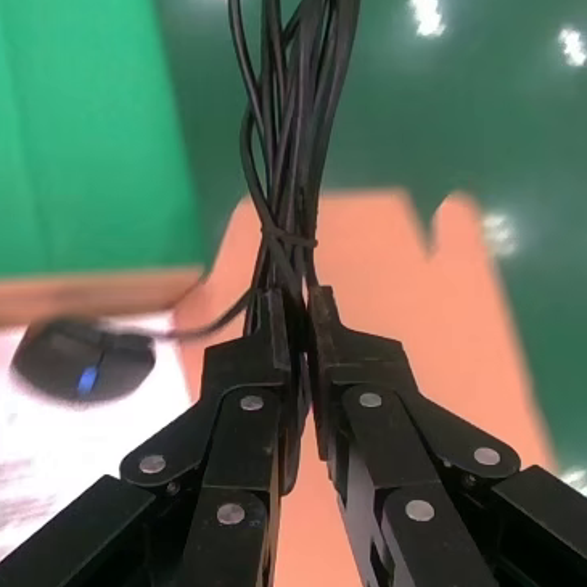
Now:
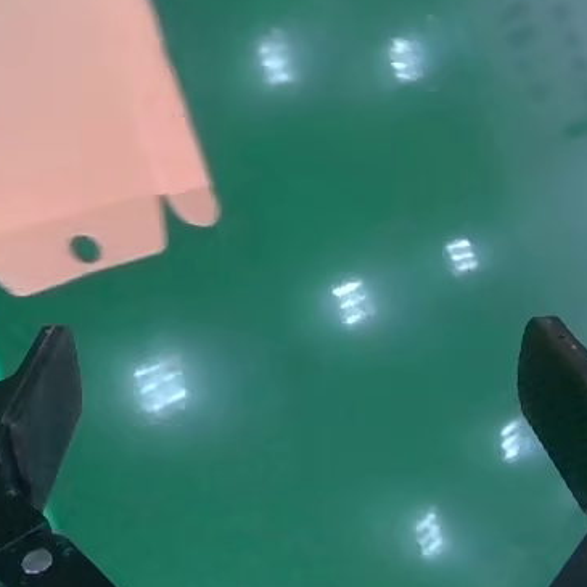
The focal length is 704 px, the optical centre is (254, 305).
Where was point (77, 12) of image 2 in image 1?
[444, 350]
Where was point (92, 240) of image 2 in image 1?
out of view
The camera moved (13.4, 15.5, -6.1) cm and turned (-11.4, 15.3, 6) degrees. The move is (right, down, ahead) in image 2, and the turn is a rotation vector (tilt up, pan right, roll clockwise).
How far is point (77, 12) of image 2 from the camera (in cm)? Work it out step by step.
In image 1: (444, 350)
Lens distortion: small
With the camera's turn undone = (444, 350) rotated by (11.4, -15.3, -6) degrees = (248, 200)
Disparity in y = 200 - 12 = 188 px
Pixels from centre = 200 - 305 = -105 px
Depth = (focal length * move down - pixels from centre * move ahead) / disparity = (704 * 15.5 - (-105) * (-6.1)) / 188 = (10912 - 640.5) / 188 = 10271.5 / 188 = 54.6 cm
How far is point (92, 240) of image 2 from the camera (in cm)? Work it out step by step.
In image 1: out of view, so can't triangulate
Depth ≈ 52.5 cm
